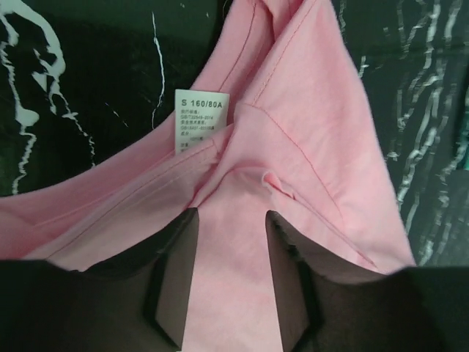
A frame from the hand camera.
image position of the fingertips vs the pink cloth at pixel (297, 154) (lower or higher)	lower
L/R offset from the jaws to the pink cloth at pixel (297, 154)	42 mm to the right
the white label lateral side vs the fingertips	left
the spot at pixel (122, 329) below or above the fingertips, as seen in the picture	below
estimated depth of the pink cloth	188 mm
